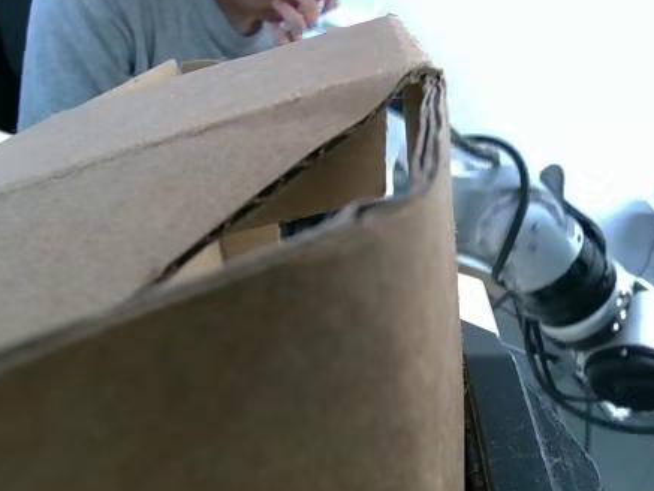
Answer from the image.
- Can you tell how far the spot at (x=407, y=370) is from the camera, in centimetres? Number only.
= 4.9
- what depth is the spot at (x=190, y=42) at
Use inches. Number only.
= 32.8
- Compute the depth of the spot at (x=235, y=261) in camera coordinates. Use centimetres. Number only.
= 4.7
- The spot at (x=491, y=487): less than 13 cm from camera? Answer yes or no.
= Yes
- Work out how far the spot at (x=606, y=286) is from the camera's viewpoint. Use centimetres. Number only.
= 36.4
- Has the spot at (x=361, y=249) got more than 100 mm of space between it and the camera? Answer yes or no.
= No
